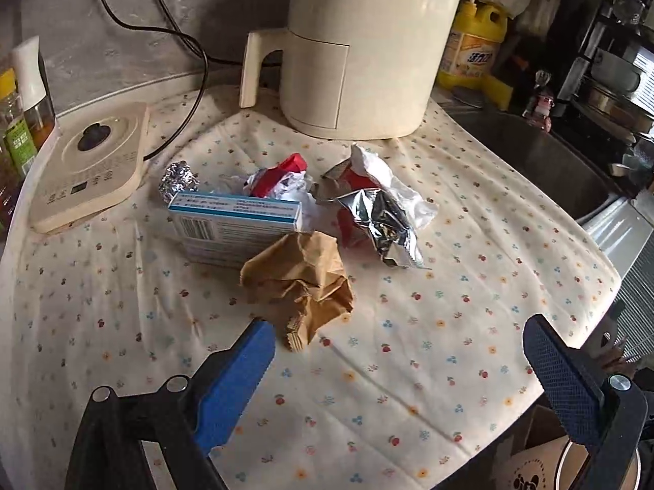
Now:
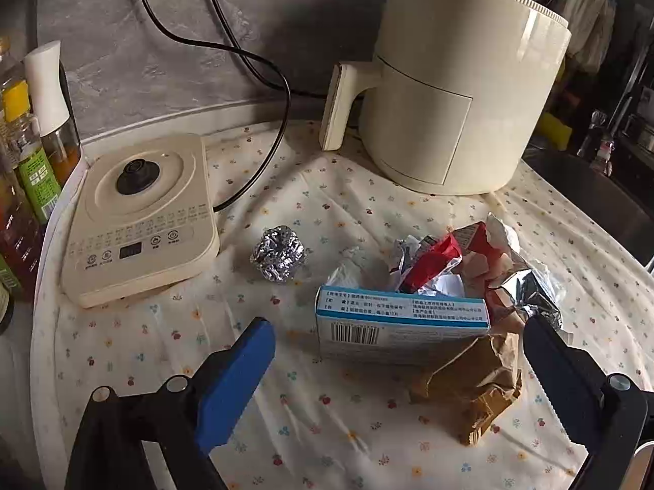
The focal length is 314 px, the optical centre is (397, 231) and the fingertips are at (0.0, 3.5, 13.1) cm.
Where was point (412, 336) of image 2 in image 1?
[236, 231]
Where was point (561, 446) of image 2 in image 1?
[407, 380]
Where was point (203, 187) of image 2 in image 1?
[137, 140]
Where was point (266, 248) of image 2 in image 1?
[166, 177]
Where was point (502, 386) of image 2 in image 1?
[306, 283]
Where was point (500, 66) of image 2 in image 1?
[387, 18]
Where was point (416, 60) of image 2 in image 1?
[307, 21]
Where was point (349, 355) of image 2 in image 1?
[207, 257]
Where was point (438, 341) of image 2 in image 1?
[259, 238]
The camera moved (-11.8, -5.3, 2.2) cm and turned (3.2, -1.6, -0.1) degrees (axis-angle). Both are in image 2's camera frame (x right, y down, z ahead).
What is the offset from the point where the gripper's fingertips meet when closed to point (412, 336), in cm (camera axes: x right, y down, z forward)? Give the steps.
In image 1: (236, 231)
Lens distortion: too large to triangulate
Estimated depth: about 18.4 cm
Right of the camera: about 1.0 cm
Down from the camera: about 6.4 cm
From the fingertips = (right, down, depth) - fingertips = (1.0, 6.4, 18.4) - (0.0, 3.5, 13.1) = (1.0, 2.9, 5.3) cm
Between the fingers? no
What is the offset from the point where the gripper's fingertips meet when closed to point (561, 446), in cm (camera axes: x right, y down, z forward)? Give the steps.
In image 1: (407, 380)
Lens distortion: too large to triangulate
Estimated depth: about 17.9 cm
Right of the camera: about 13.1 cm
Down from the camera: about 17.1 cm
From the fingertips = (right, down, depth) - fingertips = (13.1, 17.1, 17.9) - (0.0, 3.5, 13.1) = (13.1, 13.6, 4.8) cm
Between the fingers? no
